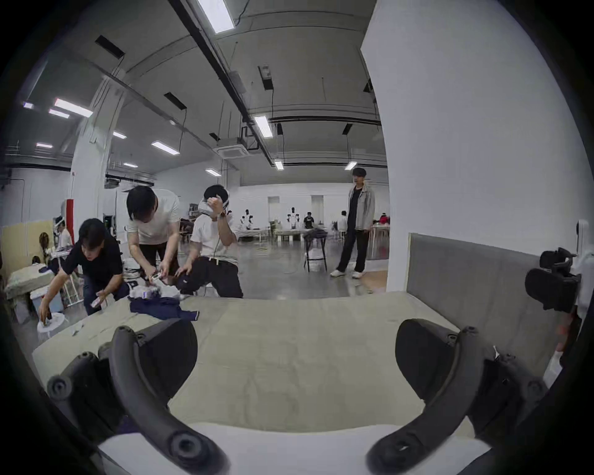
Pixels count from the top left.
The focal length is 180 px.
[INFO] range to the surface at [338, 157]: 915.1 cm
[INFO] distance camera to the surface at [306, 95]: 481.5 cm
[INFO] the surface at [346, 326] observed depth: 69.5 cm
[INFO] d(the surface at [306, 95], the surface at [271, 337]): 680.8 cm
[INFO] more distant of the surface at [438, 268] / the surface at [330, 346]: the surface at [438, 268]
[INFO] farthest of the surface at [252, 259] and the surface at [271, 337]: the surface at [252, 259]
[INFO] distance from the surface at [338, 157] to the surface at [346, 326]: 1001.4 cm
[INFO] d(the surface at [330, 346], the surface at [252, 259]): 391.8 cm
